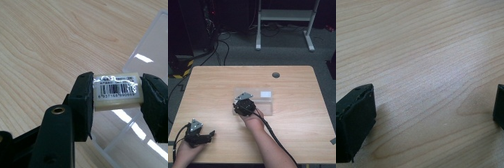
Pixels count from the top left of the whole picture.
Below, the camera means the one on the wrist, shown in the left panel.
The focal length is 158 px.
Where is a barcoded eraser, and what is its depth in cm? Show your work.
Pixel: (118, 91)
Edge pixels: (117, 74), (119, 109)
Size in the image = √((119 − 117)² + (109 − 74)²) = 35 px
Actual size ≈ 2.3 cm
Depth = focal length × actual size / size in the image = 158 × 2.3 / 35 = 10.4 cm
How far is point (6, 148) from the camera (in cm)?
5.4
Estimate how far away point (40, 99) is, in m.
0.17
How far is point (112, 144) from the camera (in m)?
0.15
